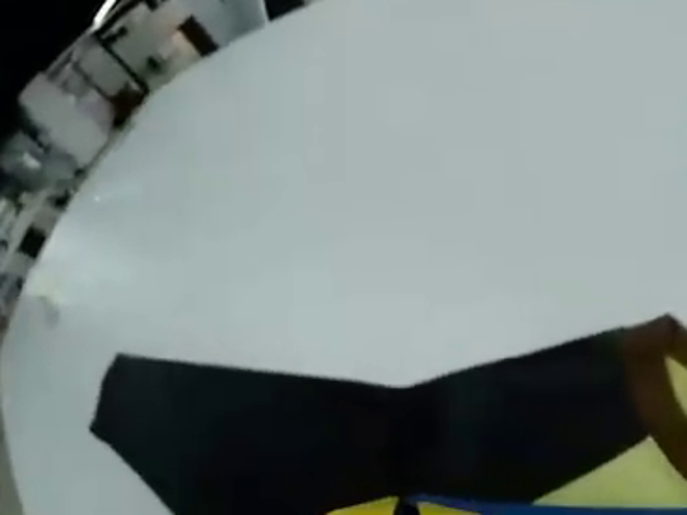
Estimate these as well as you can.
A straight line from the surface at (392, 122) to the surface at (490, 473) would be 277 mm long.
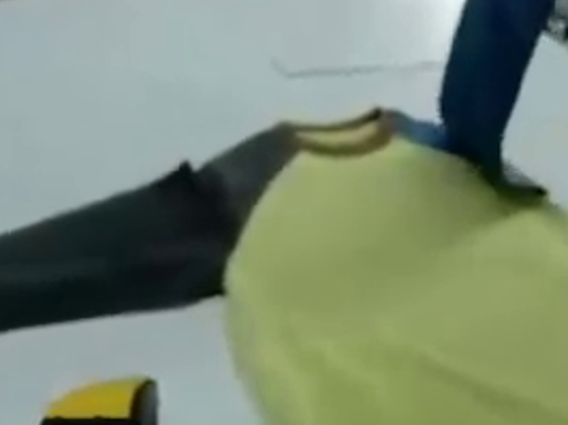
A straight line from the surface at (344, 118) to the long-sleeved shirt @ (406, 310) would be 273 mm long.
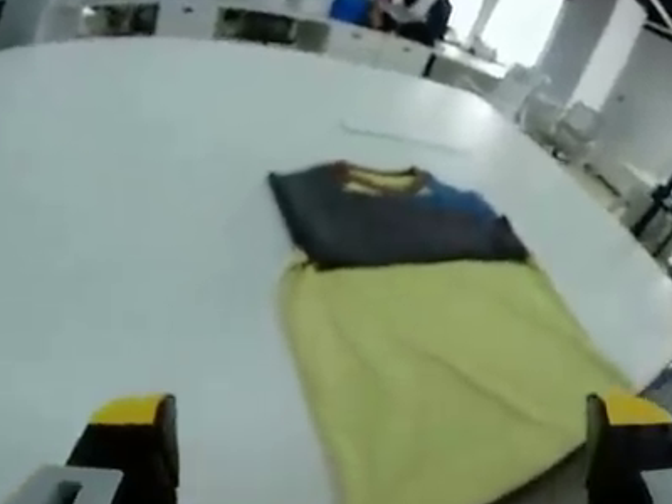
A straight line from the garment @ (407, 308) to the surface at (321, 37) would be 2504 mm long.
